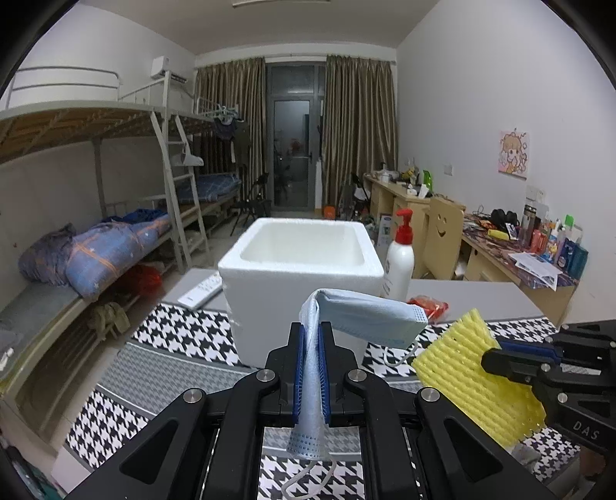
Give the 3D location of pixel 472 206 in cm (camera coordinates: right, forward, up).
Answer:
(131.4, 154.1, 49.3)

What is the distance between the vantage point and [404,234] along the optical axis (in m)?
0.334

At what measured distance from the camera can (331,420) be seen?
67mm

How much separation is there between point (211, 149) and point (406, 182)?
302.9cm

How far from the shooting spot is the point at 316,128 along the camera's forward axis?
3.328 meters

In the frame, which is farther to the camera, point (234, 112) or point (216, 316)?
point (234, 112)

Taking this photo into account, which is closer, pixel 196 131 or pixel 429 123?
pixel 429 123

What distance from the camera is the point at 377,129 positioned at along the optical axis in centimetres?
315.7

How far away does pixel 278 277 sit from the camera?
233 mm

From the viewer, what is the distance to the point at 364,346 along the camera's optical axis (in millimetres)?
272

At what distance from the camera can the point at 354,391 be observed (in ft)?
0.243

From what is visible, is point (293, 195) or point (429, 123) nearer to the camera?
point (429, 123)

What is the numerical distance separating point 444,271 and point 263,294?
1140 millimetres

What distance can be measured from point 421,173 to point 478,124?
124.7 centimetres

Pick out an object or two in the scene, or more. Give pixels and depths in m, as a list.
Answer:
- light blue face mask (366, 317): 0.145 m
- remote control (200, 293): 0.436 m
- white foam box (304, 277): 0.231 m
- red snack packet (429, 306): 0.404 m

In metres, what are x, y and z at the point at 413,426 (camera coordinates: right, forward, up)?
(0.035, 0.062, -0.054)

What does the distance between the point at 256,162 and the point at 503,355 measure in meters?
3.876

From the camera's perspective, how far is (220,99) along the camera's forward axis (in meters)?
2.956
